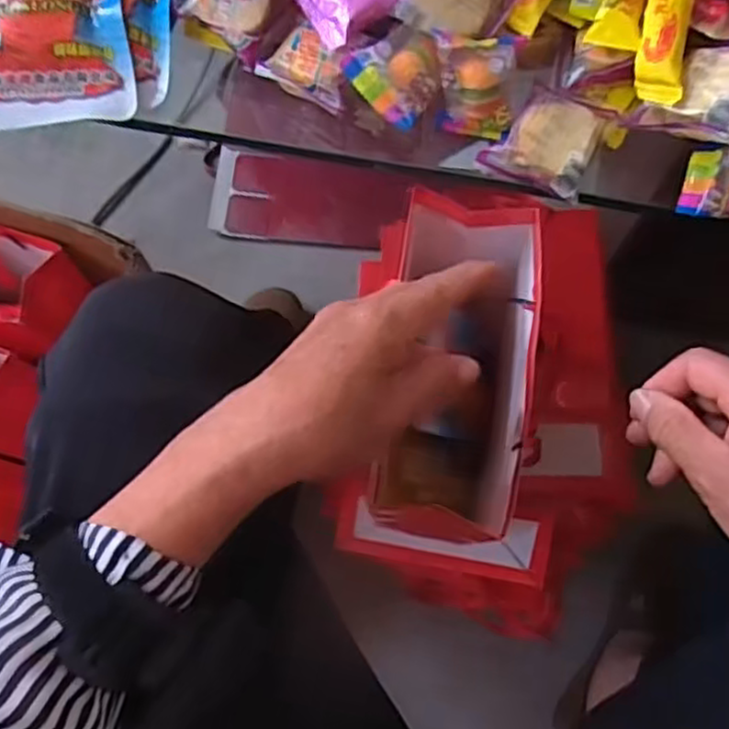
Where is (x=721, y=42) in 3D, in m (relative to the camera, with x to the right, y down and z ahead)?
(0.174, -0.157, 0.355)

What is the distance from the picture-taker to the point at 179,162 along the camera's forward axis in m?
0.937

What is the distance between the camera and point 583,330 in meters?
0.662

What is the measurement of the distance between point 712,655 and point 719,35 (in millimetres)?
406

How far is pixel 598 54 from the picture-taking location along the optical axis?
0.373 meters

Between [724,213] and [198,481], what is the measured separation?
28.1cm

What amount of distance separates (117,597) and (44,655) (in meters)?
0.031

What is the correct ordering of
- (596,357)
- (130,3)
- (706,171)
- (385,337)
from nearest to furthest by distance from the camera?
1. (385,337)
2. (706,171)
3. (130,3)
4. (596,357)

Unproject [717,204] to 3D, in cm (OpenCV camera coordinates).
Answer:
(17.4, -7.9, 35.9)

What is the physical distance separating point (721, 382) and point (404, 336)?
0.150m

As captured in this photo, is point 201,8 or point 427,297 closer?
point 427,297

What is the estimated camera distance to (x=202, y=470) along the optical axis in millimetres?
282

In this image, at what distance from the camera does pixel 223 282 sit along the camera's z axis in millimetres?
924

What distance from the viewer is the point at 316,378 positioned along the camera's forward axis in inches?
11.88

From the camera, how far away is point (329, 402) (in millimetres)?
297

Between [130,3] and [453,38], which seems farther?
[130,3]

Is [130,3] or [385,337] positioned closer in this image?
[385,337]

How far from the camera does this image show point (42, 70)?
0.389 meters

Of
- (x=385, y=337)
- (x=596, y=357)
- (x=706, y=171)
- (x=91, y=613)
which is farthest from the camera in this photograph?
(x=596, y=357)

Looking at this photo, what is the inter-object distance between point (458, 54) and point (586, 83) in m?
0.070

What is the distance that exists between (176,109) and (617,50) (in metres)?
0.712

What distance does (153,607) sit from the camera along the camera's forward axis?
0.895 feet

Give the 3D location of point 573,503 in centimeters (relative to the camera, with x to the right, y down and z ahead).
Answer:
(18.1, 12.0, 63.1)
